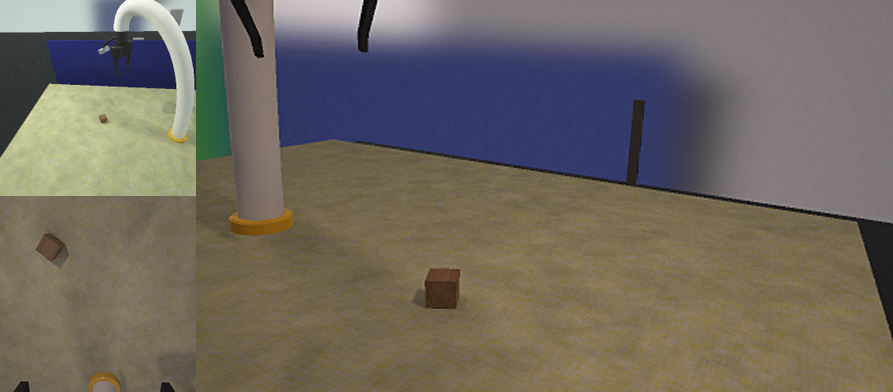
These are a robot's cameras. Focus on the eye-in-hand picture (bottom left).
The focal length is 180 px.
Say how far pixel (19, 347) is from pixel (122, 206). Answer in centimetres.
43.4 cm
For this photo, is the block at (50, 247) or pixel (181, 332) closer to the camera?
the block at (50, 247)
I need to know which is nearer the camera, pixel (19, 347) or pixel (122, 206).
pixel (122, 206)
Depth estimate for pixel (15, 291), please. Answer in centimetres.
41.6 cm
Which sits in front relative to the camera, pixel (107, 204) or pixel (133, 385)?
pixel (107, 204)
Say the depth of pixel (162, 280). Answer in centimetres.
37.5 cm
